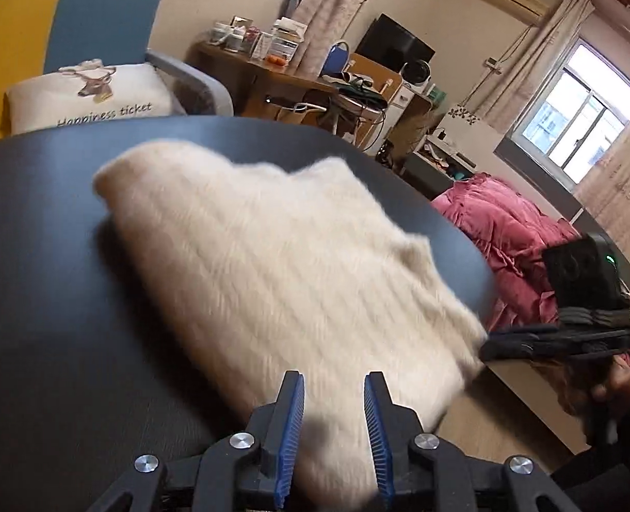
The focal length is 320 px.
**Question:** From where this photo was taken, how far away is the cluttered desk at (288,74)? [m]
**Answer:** Maybe 1.30 metres.

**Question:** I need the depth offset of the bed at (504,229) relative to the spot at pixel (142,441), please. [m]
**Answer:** The bed at (504,229) is farther by 0.79 metres.

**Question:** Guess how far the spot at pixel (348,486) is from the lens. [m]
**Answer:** Looks like 0.14 metres.

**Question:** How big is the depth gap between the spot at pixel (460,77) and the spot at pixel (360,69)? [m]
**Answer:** Estimated 0.46 metres.

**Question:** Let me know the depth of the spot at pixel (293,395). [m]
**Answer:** Roughly 0.10 metres from the viewpoint.

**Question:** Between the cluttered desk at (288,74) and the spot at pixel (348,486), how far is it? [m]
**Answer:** About 1.53 metres apart.

